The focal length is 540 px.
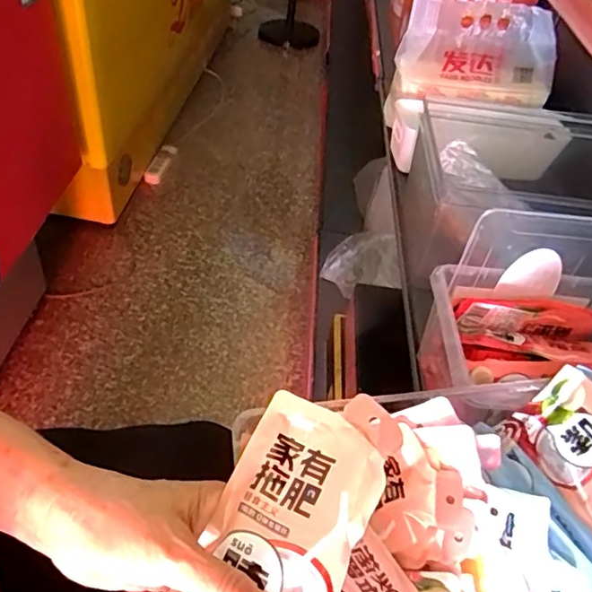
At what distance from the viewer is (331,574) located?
0.815ft

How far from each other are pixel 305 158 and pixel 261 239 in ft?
1.500

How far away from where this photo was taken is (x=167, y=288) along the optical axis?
136.8cm

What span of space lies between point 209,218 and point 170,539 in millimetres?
1417

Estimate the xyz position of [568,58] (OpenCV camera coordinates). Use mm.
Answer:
(444, -390, 924)

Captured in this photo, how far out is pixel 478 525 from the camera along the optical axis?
13.99 inches

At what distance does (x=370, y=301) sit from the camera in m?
1.017

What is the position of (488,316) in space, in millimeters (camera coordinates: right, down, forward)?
(184, 20, 536)

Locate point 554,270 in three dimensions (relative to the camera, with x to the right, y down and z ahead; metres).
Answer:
(0.247, -0.025, 0.541)

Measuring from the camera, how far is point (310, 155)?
1873mm

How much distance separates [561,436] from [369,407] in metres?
0.204

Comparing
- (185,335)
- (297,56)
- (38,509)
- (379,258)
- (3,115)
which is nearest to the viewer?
(38,509)

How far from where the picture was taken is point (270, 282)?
4.678ft

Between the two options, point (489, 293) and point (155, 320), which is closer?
point (489, 293)

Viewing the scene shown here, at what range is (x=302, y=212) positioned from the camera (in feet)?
5.369

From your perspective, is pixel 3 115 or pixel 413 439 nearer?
pixel 413 439

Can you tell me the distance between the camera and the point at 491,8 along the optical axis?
922 mm

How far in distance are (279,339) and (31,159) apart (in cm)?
66.5

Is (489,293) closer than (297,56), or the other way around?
(489,293)

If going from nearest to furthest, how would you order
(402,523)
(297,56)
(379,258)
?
(402,523), (379,258), (297,56)

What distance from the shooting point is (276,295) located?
1.394m

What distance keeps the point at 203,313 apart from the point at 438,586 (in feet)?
3.392

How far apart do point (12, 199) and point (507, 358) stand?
83.3cm
